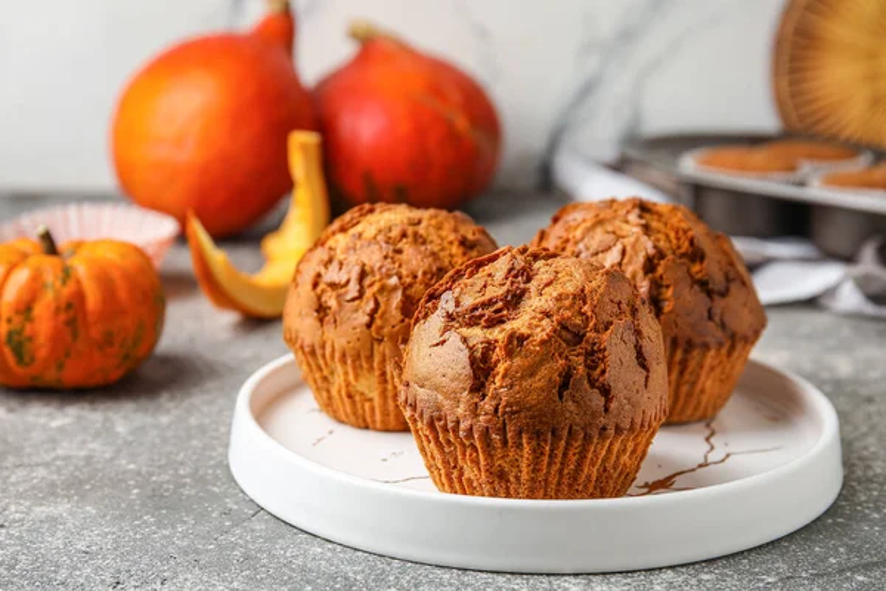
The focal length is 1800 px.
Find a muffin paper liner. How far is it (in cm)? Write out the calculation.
Position in the image: (530, 458)
Opposite edges: (421, 452), (640, 464)
Size in the image = √((640 - 421)² + (464 - 452)²) = 219 px
Real size ≈ 6.1 cm
Depth = focal length · real size / size in the image = 1800 · 6.1 / 219 = 50.1 cm
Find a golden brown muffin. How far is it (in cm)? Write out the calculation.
Position in the image: (535, 377)
Opposite edges: (405, 371), (665, 386)
Size in the image = √((665 - 405)² + (386 - 371)²) = 260 px
Real size ≈ 7.2 cm
Depth = focal length · real size / size in the image = 1800 · 7.2 / 260 = 49.8 cm
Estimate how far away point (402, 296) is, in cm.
55.9
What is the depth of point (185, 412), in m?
0.630
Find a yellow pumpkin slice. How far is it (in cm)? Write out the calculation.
Position in the image: (272, 246)
Opposite edges: (220, 306), (319, 136)
Size in the image = √((319 - 220)² + (306 - 136)²) = 197 px
Real size ≈ 8.7 cm
Depth = focal length · real size / size in the image = 1800 · 8.7 / 197 = 79.5 cm
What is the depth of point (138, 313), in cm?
65.1
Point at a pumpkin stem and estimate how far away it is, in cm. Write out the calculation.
Position in the image: (368, 33)
Opposite edges: (347, 28), (400, 42)
Size in the image = √((400 - 347)² + (42 - 28)²) = 55 px
Real size ≈ 2.8 cm
Depth = focal length · real size / size in the image = 1800 · 2.8 / 55 = 91.6 cm
